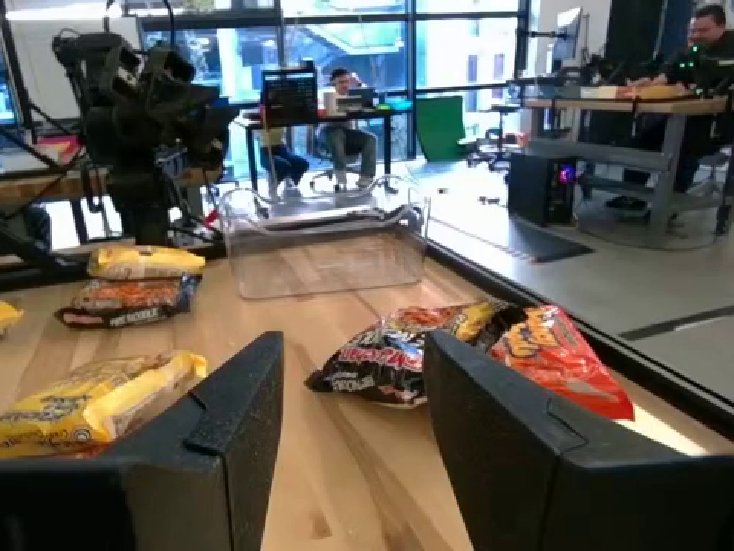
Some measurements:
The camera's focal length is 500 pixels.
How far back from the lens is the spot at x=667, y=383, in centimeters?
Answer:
Roughly 40.0 centimeters.
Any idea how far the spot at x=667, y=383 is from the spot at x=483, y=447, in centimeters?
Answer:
38.7 centimeters
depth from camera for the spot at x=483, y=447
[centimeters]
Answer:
Estimated at 7.9 centimeters.
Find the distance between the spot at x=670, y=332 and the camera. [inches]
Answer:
Somewhere near 94.1 inches.
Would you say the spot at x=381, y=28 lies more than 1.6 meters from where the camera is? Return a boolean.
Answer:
true
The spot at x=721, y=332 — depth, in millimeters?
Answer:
Close to 2382 millimeters.
